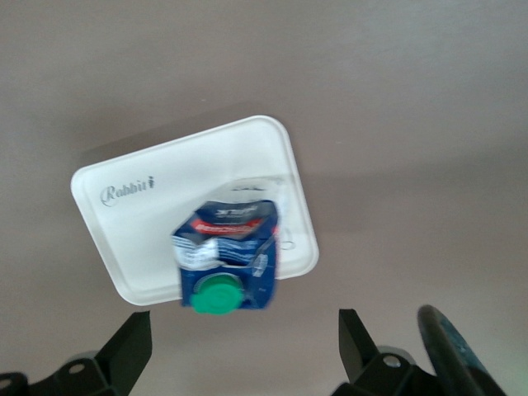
Say how far the tool tip is from the tray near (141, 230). (Unit: inches) Leave out the unit. Answer: 12.7
How far laterally do the gripper fingers have to travel to be aligned with the carton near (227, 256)? (Unit: inches) Leave out the unit. Positive means right. Answer: -0.7
From this vantage point, how far off is the carton? (Unit: inches) Leave out the unit. Answer: 9.8
how far up or down should you move the gripper, in its own frame, to line up on the carton? (Unit: inches) Leave out the unit. Positive means down. Answer: -0.2
